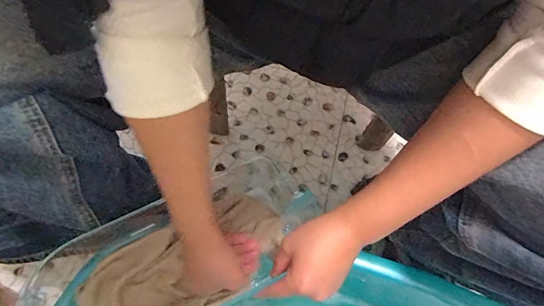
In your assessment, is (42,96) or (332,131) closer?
(42,96)

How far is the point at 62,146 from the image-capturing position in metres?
0.317

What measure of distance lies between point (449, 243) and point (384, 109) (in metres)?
0.152

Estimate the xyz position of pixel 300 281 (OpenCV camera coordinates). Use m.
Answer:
(0.026, 0.118, 0.329)

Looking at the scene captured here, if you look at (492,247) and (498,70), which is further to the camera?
(492,247)

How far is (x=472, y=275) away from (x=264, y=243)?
231 mm

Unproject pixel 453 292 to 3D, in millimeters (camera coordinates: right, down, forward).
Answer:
(219, 169, 435)

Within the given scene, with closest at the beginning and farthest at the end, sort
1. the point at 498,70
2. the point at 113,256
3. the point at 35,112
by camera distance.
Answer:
1. the point at 498,70
2. the point at 35,112
3. the point at 113,256

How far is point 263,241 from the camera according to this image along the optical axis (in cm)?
44.0

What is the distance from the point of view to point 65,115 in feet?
1.029

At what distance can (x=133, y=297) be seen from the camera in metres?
0.416

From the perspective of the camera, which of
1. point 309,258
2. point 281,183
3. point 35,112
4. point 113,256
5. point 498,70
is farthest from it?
point 281,183

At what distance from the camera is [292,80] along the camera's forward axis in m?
0.781

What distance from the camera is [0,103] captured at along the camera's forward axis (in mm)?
293

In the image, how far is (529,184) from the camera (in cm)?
26.4

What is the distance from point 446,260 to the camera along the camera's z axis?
1.388 feet

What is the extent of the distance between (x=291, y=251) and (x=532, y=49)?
0.789 feet

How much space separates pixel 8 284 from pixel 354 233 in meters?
0.631

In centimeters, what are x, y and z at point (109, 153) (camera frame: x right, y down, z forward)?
(-15.7, 0.2, 35.6)

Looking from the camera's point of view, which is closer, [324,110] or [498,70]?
[498,70]

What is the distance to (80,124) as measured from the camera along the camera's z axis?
326 mm

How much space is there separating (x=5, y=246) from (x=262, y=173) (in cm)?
41.5

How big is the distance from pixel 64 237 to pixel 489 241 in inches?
18.37
